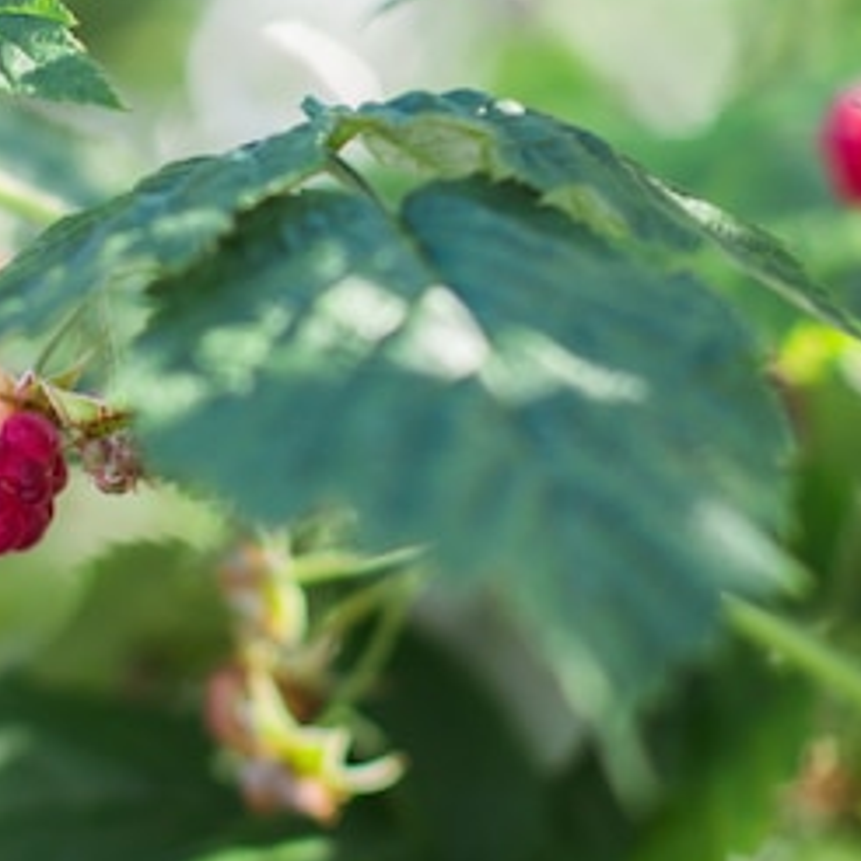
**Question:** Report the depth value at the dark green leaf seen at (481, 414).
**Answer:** Estimated at 0.373m.

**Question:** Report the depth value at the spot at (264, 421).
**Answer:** Estimated at 0.375m.

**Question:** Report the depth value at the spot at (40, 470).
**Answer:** Estimated at 0.439m.

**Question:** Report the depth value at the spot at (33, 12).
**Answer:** Estimated at 0.430m.

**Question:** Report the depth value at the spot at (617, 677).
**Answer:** Estimated at 0.348m.

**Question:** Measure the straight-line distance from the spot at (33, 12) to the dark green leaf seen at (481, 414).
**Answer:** Just about 0.085m.

